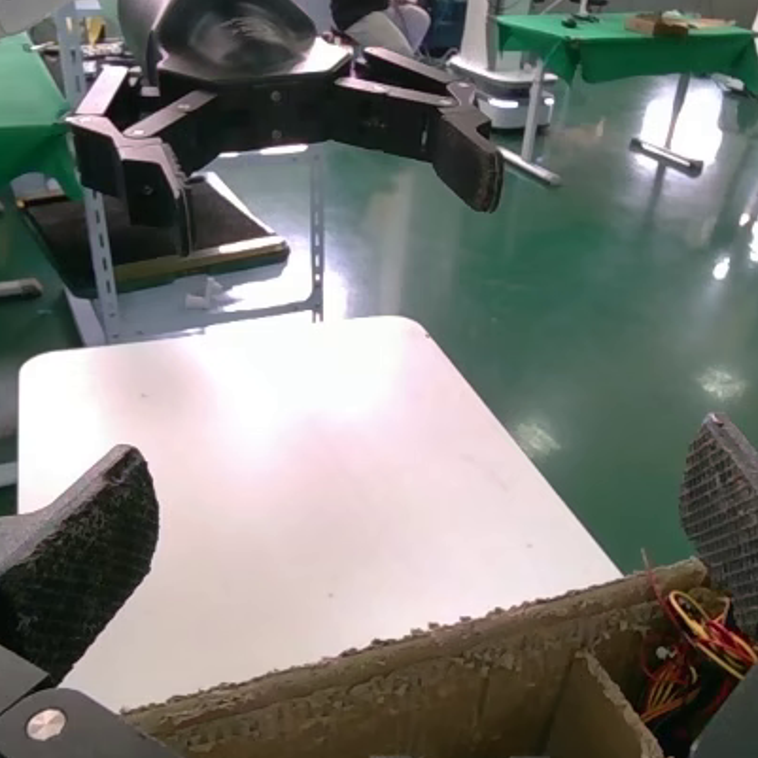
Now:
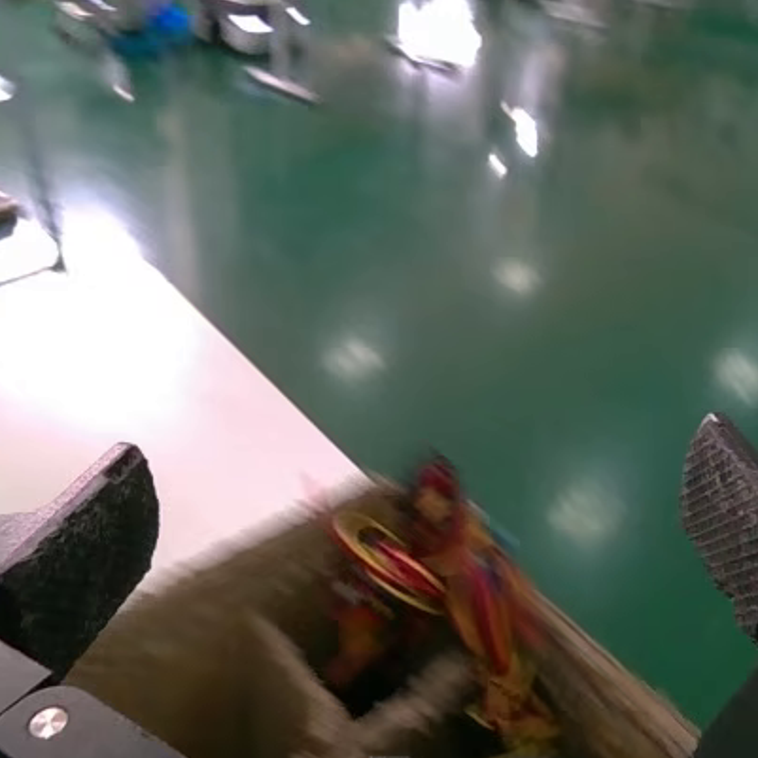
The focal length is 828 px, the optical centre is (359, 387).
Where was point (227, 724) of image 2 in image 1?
[526, 732]
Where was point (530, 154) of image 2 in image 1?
[757, 261]
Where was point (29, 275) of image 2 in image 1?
[288, 308]
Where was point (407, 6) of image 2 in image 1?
[657, 102]
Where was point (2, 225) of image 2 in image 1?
[276, 263]
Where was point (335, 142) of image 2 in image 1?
[566, 224]
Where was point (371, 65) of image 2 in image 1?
[610, 154]
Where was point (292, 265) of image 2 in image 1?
[510, 336]
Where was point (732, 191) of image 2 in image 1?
out of view
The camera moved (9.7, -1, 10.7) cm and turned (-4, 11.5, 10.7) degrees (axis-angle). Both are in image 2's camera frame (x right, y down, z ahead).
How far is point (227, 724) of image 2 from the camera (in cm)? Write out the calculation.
Match in image 1: (526, 732)
Lens distortion: small
Without the rotation = (526, 732) rotated by (4, -11.5, -10.7) degrees = (409, 638)
Shift in x = 409 - 227 = 182 px
Pixels from centre = 409 - 359 = 50 px
Depth = (focal length * move right - pixels from centre * move ahead) / shift = (828 * 9.7 - 50 * 10.7) / 182 = (8031.6 - 535) / 182 = 7496.6 / 182 = 41.2 cm
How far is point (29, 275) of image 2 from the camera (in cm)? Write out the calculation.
Match in image 1: (288, 308)
Lens distortion: small
Without the rotation = (288, 308) rotated by (4, -11.5, -10.7) degrees = (95, 276)
Shift in x = 95 - 29 = 66 px
Pixels from centre = 95 - 359 = -264 px
Depth = (focal length * move right - pixels from centre * move ahead) / shift = (828 * 9.7 - (-264) * 10.7) / 66 = (8031.6 - (-2824.8)) / 66 = 10856.4 / 66 = 164.5 cm
